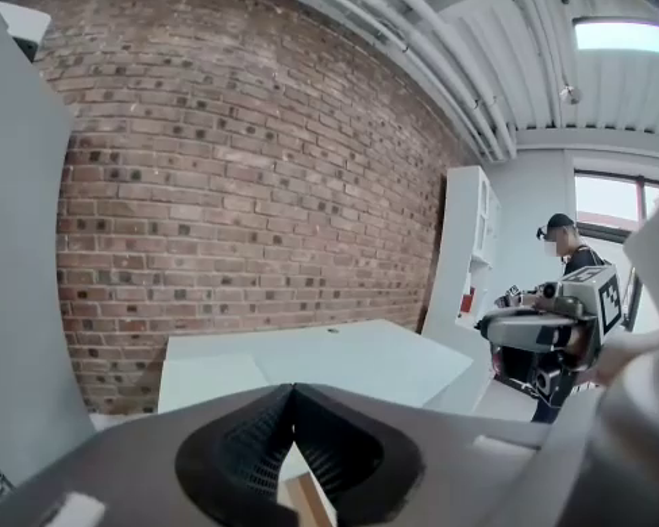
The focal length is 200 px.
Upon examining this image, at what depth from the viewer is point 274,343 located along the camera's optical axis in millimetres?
756

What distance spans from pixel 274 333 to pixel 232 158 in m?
0.749

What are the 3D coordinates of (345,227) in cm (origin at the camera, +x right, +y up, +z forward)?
(8.1, 18.4, 105.0)

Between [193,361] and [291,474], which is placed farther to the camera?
[193,361]

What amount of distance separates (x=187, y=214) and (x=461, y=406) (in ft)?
6.906

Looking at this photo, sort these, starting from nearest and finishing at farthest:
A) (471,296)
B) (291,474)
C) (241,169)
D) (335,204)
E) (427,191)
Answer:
(291,474), (241,169), (335,204), (427,191), (471,296)

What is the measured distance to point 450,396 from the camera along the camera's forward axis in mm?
1343

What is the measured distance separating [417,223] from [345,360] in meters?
1.159

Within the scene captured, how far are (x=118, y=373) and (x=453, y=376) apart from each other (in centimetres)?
134.4

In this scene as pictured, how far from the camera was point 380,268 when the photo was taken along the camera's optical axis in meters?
1.270

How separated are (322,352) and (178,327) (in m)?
0.577

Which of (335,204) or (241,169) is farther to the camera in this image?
(335,204)

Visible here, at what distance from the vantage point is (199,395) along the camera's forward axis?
312 millimetres

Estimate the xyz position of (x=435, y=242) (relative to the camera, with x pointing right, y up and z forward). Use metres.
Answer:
(0.905, 0.188, 1.693)

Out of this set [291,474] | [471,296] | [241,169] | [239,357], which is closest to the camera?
[291,474]

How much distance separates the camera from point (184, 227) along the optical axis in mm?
602

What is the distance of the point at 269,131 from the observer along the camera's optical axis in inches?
29.42

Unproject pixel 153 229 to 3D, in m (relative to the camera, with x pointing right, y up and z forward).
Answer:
(-0.589, 0.134, 0.536)

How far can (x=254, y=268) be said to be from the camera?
0.784 m

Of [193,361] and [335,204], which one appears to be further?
[335,204]

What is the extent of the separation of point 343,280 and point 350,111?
0.916m

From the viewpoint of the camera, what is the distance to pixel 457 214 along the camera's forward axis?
153.5cm

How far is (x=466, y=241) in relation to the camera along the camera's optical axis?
1.471 meters
